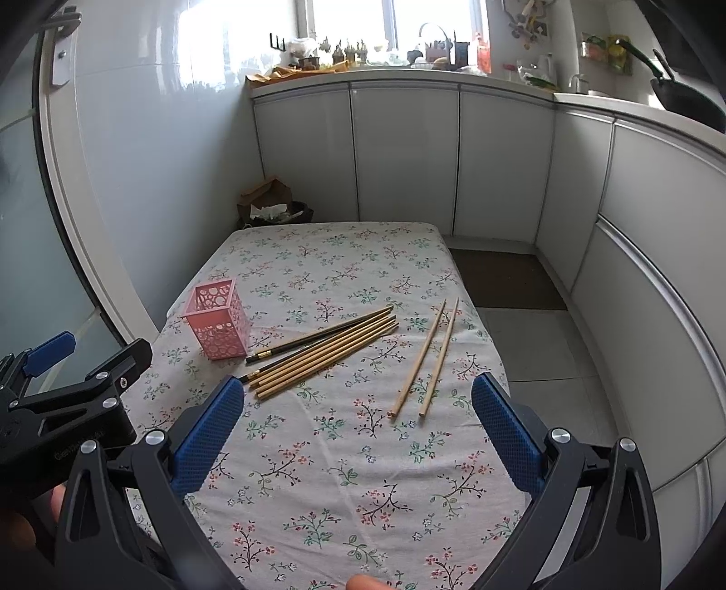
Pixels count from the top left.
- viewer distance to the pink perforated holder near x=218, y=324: 360 millimetres
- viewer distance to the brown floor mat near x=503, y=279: 1028 millimetres
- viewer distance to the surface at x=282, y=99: 848 millimetres
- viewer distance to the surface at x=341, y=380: 366 millimetres
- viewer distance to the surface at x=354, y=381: 363 millimetres
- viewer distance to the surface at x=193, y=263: 720 millimetres
